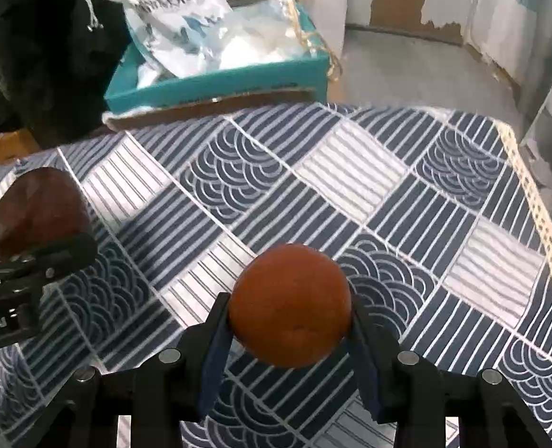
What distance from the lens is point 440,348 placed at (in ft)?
0.532

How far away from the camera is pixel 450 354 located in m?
0.158

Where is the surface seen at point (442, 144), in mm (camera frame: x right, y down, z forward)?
(156, -76, 238)

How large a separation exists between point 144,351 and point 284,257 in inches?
5.91

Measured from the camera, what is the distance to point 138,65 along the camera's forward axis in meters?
0.475

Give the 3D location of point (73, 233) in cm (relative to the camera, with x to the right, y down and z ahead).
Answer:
(-10.5, 0.5, 12.6)

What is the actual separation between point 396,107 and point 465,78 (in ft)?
3.920

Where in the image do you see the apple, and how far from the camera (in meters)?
[39, 211], 0.112 meters

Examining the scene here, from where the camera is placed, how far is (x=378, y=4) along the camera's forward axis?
1116 millimetres

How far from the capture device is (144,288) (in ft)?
0.682

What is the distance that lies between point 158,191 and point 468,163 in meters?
0.285

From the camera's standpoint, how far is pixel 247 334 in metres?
0.097

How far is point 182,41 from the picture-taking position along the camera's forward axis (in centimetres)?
40.1

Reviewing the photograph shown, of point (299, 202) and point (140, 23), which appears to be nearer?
point (299, 202)

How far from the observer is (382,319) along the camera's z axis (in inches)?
7.16

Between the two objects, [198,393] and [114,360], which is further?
[114,360]

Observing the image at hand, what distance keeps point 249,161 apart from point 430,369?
21.4 cm

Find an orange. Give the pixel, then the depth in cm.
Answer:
(290, 311), 9.2 cm

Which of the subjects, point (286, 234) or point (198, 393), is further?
point (286, 234)
